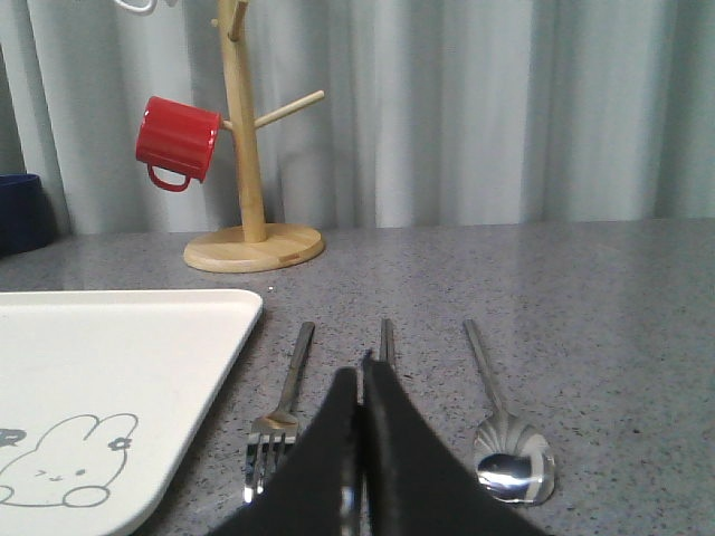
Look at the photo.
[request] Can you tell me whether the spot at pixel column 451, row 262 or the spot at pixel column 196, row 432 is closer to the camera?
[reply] The spot at pixel column 196, row 432
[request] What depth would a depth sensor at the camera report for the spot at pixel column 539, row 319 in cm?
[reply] 41.4 cm
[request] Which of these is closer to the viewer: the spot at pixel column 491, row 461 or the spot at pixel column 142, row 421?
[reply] The spot at pixel column 491, row 461
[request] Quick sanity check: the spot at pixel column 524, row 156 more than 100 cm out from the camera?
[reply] No
